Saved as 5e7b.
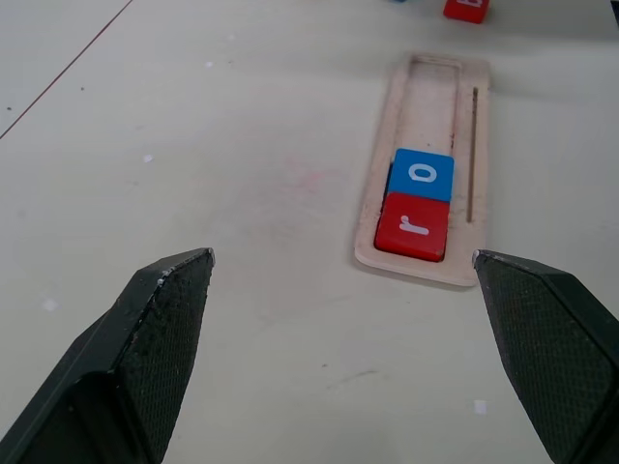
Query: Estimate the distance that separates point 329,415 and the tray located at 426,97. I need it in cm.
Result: 18.9
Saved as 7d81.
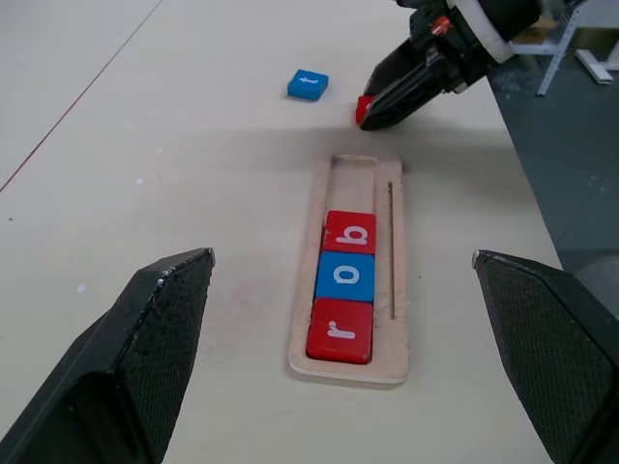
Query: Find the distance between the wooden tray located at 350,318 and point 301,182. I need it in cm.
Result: 11.0
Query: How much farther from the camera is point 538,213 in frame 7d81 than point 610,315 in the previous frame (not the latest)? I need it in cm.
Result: 18.6
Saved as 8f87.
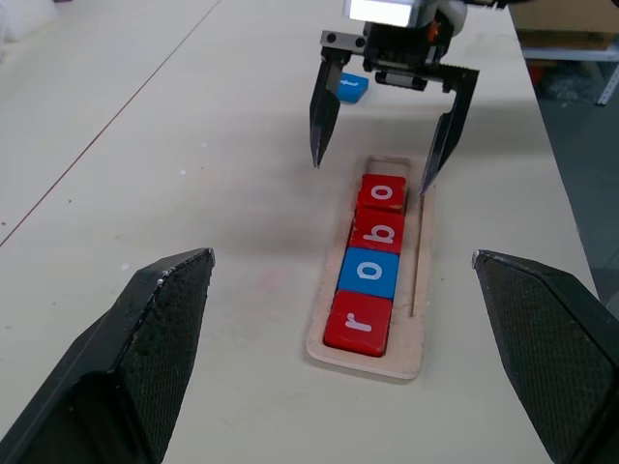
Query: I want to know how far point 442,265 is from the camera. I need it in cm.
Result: 22.7
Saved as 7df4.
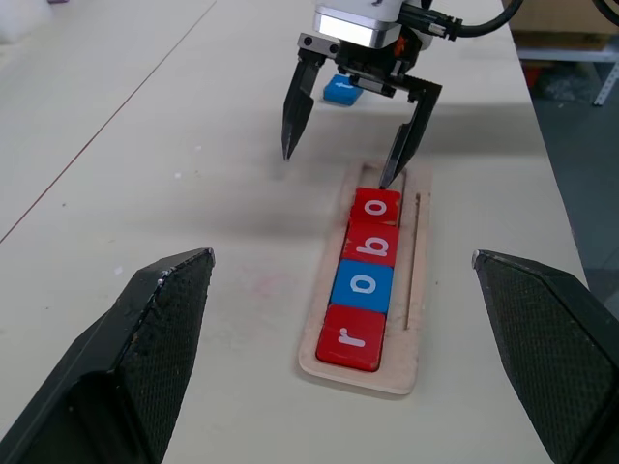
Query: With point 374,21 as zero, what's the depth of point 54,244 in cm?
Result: 5.7
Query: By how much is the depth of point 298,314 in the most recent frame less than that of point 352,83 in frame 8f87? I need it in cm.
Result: 13.2
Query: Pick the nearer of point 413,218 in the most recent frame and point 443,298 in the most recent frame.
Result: point 443,298 in the most recent frame
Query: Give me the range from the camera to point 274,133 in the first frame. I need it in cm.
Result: 21.9
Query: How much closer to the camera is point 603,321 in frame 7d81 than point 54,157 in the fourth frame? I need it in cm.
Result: 24.4
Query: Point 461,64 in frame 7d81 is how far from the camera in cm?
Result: 25.4
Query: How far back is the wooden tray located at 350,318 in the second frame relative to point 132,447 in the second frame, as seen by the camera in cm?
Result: 12.9
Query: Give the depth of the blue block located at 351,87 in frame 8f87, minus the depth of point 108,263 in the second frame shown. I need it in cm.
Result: 12.0
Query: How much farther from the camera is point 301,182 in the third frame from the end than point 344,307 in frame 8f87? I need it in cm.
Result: 6.3
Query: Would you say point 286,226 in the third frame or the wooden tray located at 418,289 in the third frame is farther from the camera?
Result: point 286,226 in the third frame
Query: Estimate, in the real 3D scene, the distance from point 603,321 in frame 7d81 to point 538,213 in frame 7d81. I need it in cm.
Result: 21.5
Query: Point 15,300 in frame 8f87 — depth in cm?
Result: 22.0
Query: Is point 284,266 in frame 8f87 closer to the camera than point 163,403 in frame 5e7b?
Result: No.
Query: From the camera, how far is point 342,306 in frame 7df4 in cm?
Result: 20.7
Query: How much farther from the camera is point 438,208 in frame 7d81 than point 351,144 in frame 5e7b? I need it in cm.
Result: 3.9
